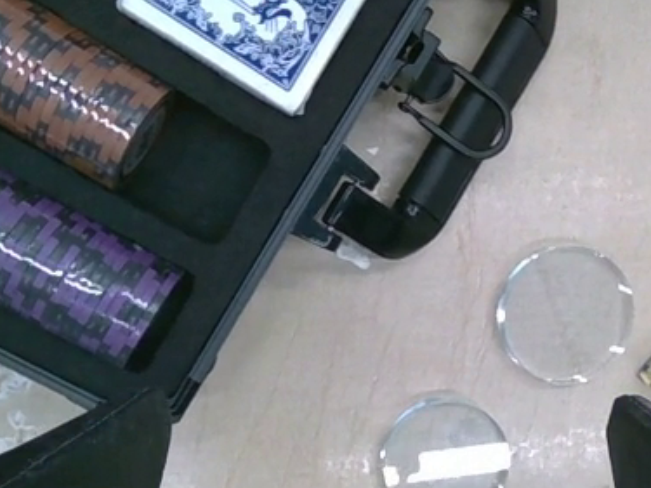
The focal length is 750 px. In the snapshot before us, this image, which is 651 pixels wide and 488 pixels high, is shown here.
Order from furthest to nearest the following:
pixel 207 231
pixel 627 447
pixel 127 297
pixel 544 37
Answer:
pixel 544 37 → pixel 207 231 → pixel 127 297 → pixel 627 447

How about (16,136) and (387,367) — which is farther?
(387,367)

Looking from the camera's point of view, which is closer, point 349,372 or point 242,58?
point 242,58

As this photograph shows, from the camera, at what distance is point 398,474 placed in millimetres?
330

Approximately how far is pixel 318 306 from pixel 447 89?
106 millimetres

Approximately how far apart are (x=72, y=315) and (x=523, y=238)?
0.623ft

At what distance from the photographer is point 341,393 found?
1.072 feet

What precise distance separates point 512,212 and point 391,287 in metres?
0.06

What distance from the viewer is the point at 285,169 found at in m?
0.27

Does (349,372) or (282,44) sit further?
(349,372)

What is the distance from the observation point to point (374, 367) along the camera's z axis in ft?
1.07

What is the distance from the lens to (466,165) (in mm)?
307

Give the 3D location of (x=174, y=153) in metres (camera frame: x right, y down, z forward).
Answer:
(-0.053, -0.032, 0.278)

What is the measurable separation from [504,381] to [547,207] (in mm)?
82

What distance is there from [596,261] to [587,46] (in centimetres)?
9.8

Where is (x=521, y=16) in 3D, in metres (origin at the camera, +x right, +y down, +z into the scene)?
(0.081, -0.093, 0.303)

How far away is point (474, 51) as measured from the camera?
1.050ft

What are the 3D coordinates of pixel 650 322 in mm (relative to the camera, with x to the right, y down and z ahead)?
(155, 37, 339)

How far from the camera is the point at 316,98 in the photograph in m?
0.27

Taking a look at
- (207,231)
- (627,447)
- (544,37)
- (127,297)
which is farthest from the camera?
(544,37)

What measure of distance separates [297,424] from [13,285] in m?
0.13

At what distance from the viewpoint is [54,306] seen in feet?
0.82

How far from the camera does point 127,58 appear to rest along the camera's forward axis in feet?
0.85
